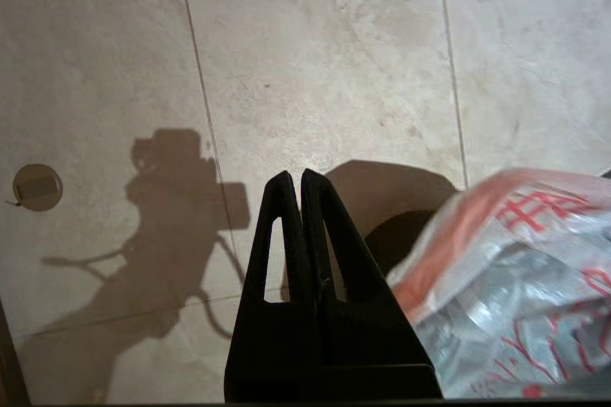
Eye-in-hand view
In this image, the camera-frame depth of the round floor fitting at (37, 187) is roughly 48.4cm.
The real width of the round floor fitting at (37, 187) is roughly 6.1cm.
